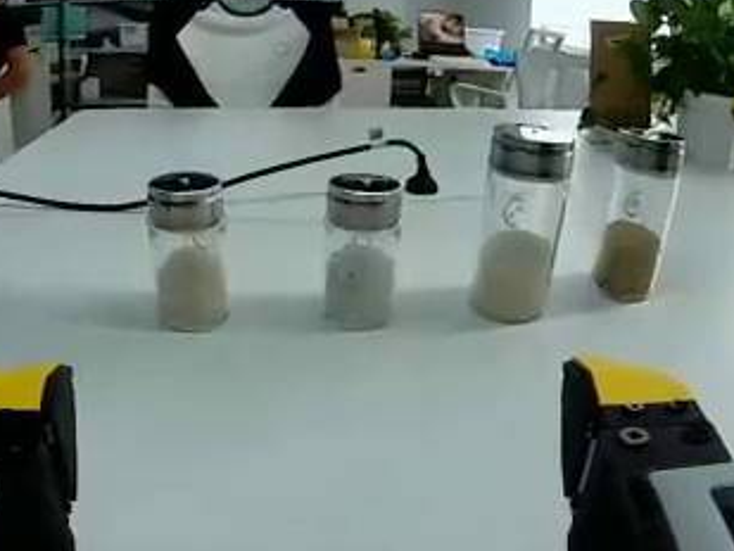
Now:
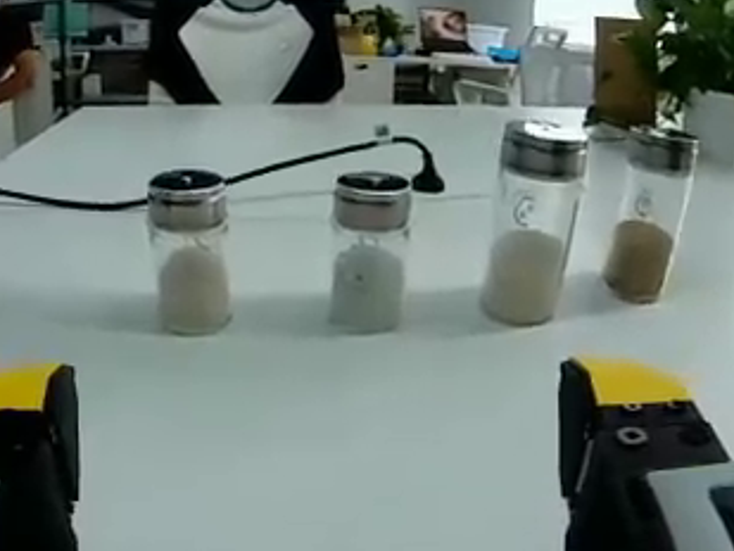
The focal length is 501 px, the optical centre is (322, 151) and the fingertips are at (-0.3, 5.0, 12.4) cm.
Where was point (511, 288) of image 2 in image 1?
[500, 287]
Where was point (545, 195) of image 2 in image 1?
[533, 196]
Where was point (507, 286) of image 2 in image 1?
[495, 284]
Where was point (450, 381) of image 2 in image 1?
[438, 377]
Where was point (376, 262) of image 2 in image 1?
[368, 261]
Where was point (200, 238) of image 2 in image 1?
[198, 238]
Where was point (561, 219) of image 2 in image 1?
[549, 220]
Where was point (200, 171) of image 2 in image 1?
[198, 173]
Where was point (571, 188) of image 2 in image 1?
[558, 189]
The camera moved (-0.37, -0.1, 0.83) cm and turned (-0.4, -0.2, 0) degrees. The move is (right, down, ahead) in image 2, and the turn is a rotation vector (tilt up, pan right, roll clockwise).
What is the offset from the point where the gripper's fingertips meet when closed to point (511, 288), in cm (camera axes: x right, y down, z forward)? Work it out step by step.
In image 1: (500, 287)
Lens distortion: too large to triangulate
Estimated depth ≈ 29.2 cm
Right of the camera ≈ 12.0 cm
Down from the camera ≈ 8.7 cm
Offset = (right, down, depth) - fingertips = (12.0, 8.7, 29.2) - (-0.3, 5.0, 12.4) = (12.3, 3.7, 16.8) cm
If I closed now, would that point be between the fingertips? no
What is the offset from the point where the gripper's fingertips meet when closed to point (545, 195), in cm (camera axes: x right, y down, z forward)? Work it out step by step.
In image 1: (533, 196)
Lens distortion: too large to triangulate
Estimated depth ≈ 27.3 cm
Right of the camera ≈ 13.1 cm
Down from the camera ≈ 2.6 cm
Offset = (right, down, depth) - fingertips = (13.1, 2.6, 27.3) - (-0.3, 5.0, 12.4) = (13.4, -2.4, 14.9) cm
If I closed now, would that point be between the fingertips? no
